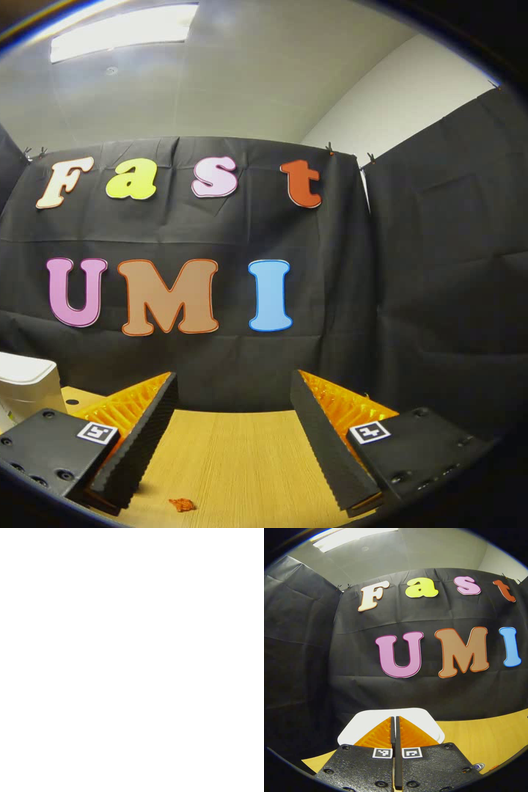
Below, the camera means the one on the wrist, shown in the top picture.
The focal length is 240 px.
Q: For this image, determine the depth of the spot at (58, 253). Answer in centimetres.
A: 70.5 cm
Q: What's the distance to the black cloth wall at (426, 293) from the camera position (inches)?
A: 27.6 in
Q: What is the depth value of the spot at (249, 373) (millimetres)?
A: 759 mm
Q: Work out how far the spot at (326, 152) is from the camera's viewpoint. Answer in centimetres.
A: 107.3 cm
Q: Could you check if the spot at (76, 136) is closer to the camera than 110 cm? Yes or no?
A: No
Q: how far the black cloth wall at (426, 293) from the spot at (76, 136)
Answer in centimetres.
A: 334.4 cm
